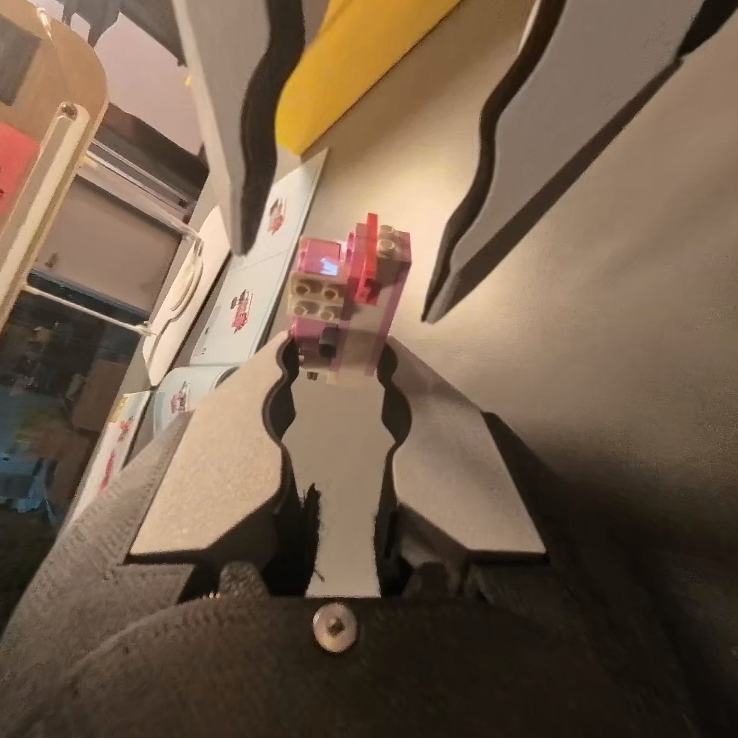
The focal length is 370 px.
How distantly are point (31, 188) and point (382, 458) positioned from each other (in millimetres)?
403

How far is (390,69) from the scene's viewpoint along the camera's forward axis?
280mm

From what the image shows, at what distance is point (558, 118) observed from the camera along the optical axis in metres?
0.067

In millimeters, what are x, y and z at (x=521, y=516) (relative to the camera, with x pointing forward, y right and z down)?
(71, 28, 28)

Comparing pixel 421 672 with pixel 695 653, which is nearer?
pixel 421 672

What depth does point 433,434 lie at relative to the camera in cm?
8.9

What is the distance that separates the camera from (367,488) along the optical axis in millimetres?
157

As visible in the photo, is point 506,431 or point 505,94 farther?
point 506,431

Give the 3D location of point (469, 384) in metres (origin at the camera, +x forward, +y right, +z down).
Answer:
(0.144, 0.037, 0.006)

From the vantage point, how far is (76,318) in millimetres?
3611

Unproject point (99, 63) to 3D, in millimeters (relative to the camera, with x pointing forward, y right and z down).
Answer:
(347, -263, -296)

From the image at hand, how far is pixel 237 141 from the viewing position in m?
0.075

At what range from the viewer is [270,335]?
265mm

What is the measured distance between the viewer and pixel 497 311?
5.79 inches

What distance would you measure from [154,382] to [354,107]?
343 mm

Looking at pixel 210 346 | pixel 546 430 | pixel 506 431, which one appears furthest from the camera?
pixel 210 346

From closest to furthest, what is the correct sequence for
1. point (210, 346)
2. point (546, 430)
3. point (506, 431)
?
point (506, 431) < point (546, 430) < point (210, 346)

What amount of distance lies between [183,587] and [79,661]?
14 mm

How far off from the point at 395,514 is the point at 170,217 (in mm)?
493

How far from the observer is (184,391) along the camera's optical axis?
0.910 feet

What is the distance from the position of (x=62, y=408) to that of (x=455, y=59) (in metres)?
4.410

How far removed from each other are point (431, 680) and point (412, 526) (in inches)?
1.02
